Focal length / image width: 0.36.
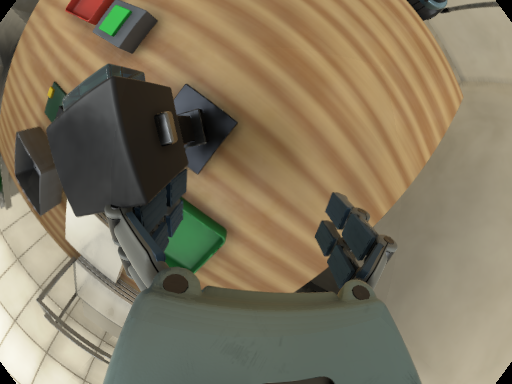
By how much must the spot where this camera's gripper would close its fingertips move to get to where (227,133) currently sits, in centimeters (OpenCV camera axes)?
(-3.6, -8.6, 7.6)

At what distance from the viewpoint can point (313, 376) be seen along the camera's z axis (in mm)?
25

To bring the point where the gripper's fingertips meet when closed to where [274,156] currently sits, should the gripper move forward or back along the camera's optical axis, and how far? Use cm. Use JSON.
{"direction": "forward", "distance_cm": 9.8}

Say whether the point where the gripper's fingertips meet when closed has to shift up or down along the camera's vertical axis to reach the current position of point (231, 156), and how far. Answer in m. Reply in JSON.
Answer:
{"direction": "up", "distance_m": 0.060}

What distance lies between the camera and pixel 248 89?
0.21 meters

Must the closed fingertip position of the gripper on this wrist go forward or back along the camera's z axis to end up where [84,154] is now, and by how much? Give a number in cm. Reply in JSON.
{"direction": "back", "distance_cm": 9.0}

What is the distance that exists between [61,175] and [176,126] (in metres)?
0.08

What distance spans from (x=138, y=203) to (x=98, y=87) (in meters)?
0.05

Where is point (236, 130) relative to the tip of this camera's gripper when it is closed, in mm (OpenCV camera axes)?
(-25, -92, 84)

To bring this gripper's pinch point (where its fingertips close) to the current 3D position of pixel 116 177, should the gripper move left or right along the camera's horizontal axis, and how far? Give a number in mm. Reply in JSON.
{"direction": "left", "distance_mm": 60}

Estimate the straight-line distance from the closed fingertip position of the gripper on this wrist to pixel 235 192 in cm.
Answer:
12.1

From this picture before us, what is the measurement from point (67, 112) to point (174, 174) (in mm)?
72

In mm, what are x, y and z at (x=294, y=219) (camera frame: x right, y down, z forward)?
(60, 43, 283)

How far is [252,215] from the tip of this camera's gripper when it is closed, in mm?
133

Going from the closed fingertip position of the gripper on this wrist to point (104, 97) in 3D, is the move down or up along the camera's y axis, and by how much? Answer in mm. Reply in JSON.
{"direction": "up", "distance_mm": 50}

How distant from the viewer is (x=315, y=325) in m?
0.04

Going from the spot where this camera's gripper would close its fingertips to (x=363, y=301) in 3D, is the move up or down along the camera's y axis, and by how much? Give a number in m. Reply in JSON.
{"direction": "down", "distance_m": 0.025}

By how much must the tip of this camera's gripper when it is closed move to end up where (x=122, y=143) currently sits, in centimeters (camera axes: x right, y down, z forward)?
(-5.3, -3.1, -9.0)

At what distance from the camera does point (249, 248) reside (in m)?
0.30

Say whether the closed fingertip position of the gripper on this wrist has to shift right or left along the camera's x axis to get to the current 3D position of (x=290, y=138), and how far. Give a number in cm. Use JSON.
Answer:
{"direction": "right", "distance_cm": 4.6}
